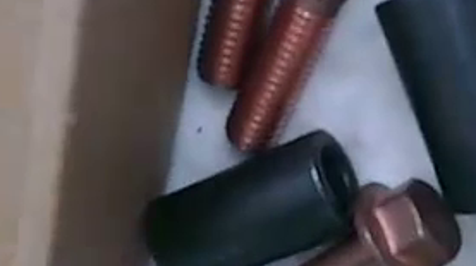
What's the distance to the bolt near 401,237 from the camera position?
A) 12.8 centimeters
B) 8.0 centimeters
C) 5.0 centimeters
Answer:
A
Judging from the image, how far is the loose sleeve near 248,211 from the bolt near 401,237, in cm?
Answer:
2.8 centimeters
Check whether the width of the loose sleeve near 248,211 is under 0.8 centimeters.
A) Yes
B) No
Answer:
B
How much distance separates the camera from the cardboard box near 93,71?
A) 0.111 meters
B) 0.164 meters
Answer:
A
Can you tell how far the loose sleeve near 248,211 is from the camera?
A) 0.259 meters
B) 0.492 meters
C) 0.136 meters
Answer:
C
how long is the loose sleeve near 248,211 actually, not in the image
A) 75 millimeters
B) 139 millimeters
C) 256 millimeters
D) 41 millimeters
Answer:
D
